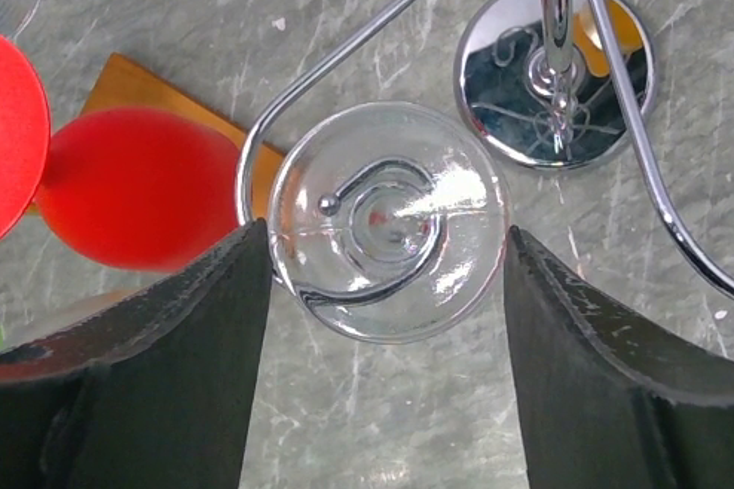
I need to line up with the rack at [522, 69]. How far sideways? Round it.
Right 8 cm.
Tell me the distance from the viewpoint to the rack at [522, 69]. Round it.
46 cm.
